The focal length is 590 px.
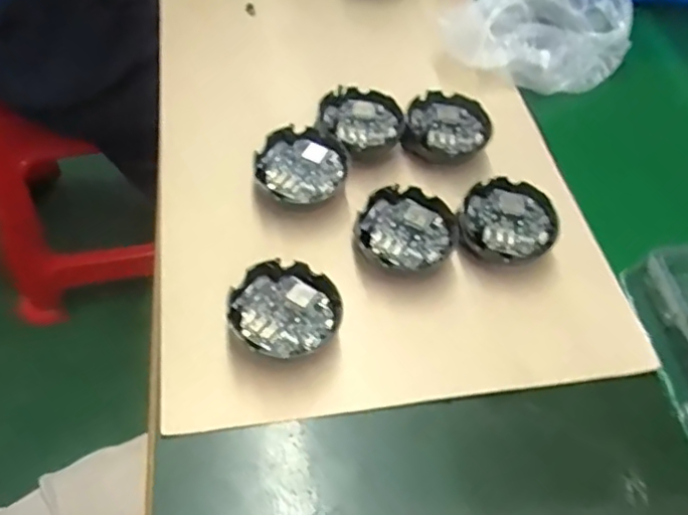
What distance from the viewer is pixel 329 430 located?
0.361m

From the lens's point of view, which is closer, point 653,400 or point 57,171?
point 653,400

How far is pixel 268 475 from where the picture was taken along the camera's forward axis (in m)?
0.340

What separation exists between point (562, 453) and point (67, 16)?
2.362ft

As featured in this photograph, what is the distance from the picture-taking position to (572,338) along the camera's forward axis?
0.413 meters

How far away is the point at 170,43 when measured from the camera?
55.2 centimetres

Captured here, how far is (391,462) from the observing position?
36.0 cm

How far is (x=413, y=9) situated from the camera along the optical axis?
0.635 m

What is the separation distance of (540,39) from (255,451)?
45.4cm

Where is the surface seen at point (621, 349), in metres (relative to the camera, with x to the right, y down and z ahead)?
(0.192, 0.064, 0.409)

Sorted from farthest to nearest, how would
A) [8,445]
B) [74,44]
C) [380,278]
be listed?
[8,445], [74,44], [380,278]

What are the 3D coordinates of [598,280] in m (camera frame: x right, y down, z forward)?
(0.191, 0.017, 0.443)

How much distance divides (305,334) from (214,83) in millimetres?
304

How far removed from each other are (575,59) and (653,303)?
0.257m

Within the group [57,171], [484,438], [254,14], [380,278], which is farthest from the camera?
[57,171]

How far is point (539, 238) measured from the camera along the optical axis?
42.6cm

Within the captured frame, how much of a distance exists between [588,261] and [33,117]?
0.707m

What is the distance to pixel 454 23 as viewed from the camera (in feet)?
1.784

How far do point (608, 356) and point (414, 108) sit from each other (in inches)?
9.65

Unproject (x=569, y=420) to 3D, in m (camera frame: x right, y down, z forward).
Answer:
(0.146, 0.106, 0.382)

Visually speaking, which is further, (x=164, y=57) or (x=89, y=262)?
(x=89, y=262)

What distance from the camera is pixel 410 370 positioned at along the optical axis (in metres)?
0.391
